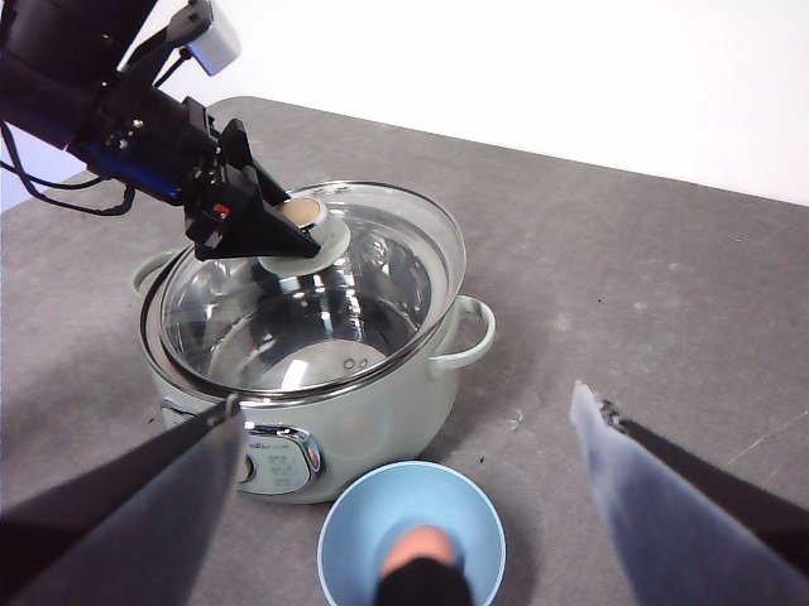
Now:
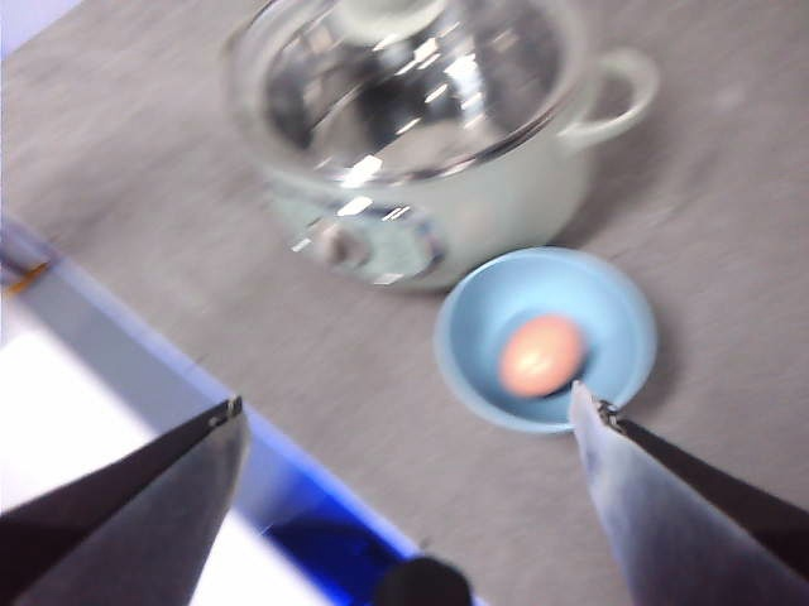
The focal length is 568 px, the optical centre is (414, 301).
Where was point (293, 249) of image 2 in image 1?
hidden
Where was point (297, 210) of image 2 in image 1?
hidden
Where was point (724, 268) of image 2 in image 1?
[570, 470]
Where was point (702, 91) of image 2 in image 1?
[539, 319]
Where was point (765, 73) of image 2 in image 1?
[585, 305]
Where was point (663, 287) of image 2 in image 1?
[522, 489]
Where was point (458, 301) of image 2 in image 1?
[339, 514]
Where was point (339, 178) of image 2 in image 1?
hidden
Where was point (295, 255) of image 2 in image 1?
hidden
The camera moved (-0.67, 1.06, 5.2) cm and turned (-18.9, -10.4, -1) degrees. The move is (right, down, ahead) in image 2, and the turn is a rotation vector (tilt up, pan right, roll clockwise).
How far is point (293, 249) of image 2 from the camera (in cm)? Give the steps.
Same point in image 1: hidden, so can't triangulate
Estimated depth ≈ 46.4 cm
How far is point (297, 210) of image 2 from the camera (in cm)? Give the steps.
Same point in image 1: hidden, so can't triangulate
Estimated depth ≈ 36.5 cm
